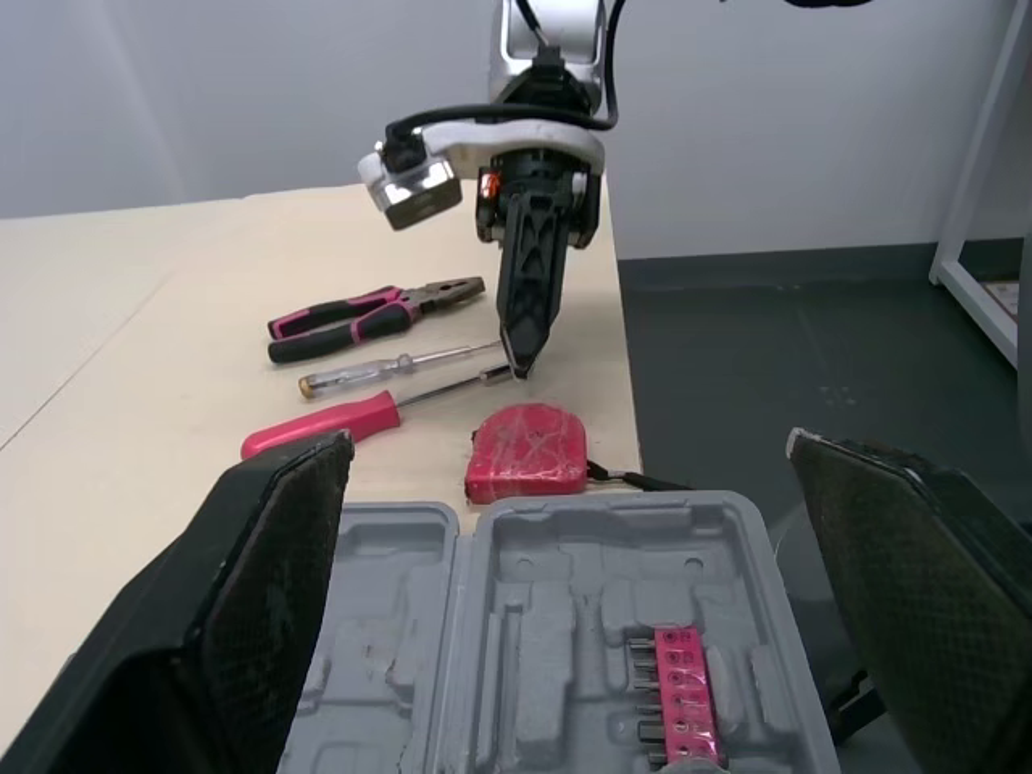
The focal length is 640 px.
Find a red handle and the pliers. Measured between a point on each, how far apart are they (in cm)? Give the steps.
Red handle: at (363, 418), depth ≈ 35.5 cm
Pliers: at (331, 326), depth ≈ 45.5 cm
Gap in the image plane ≈ 7.8 cm
Depth gap = 45.5 - 35.5 = 10.0 cm
Total distance = sqrt(gap in the image plane^2 + depth gap^2) = sqrt(7.8^2 + 10.0^2) = 12.7 cm
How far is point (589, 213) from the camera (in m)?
0.31
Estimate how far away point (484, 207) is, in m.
0.30
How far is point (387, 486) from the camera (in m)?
0.33
